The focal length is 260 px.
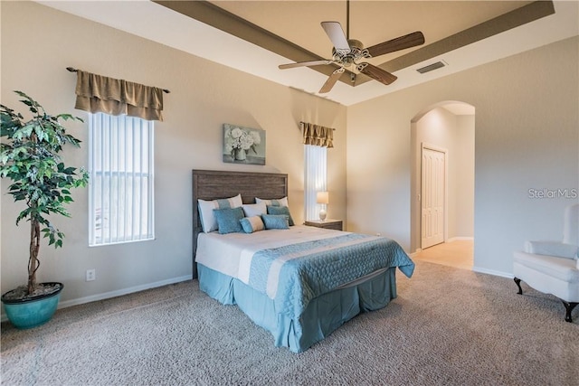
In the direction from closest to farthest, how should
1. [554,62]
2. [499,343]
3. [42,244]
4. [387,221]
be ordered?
[499,343], [42,244], [554,62], [387,221]

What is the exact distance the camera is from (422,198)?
5352mm

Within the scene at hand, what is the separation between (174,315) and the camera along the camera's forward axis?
2594mm

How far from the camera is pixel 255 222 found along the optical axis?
3500mm

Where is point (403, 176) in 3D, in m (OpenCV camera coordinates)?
(2.11, -0.30, 4.87)

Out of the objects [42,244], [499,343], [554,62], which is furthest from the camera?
[554,62]

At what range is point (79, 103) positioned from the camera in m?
2.74

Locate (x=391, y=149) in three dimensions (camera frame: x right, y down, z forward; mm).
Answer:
(1964, -838, 5066)

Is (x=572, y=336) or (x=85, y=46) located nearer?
(x=572, y=336)

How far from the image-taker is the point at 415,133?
4.97m

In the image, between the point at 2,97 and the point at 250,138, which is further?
the point at 250,138

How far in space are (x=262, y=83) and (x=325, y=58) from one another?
108cm

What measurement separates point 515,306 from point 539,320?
0.29m

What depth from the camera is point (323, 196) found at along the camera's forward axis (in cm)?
490

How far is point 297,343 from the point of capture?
6.53ft

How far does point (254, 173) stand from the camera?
4.25 meters

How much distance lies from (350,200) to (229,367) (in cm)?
442

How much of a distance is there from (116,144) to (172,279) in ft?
6.00

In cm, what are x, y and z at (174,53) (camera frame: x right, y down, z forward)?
(-152, -183, 346)

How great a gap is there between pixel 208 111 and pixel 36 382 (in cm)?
322

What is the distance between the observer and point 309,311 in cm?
209

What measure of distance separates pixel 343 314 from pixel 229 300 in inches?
47.7

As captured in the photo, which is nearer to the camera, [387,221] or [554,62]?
[554,62]
